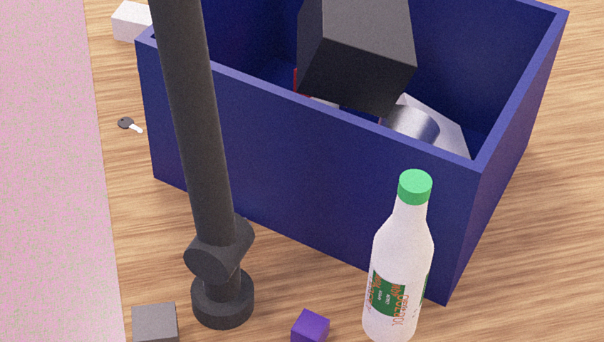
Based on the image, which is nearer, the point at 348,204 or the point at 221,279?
the point at 221,279

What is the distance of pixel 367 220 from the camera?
2.990 feet

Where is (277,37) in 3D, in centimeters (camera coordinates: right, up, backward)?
(-3.6, 19.4, -120.9)

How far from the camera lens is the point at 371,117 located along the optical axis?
3.783 feet

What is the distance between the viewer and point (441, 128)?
105.0 centimetres

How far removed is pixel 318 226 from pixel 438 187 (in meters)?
0.186

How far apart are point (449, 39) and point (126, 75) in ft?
1.521

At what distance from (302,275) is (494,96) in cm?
35.3

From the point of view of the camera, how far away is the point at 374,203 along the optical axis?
0.888 metres

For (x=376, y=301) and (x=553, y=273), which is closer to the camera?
(x=376, y=301)

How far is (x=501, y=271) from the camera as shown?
0.980 meters

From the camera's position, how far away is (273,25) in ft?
3.927

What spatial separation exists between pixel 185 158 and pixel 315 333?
253 mm

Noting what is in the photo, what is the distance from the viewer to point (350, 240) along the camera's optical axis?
0.950 m

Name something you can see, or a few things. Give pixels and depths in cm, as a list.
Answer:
- box (355,53): 87.1 cm
- key (128,124): 112.9 cm
- bottle (399,263): 80.4 cm

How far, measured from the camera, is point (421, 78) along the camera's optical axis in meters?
1.127

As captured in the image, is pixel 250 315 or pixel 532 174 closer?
pixel 250 315

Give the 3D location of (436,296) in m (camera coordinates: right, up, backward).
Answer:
(0.152, -0.140, -0.938)
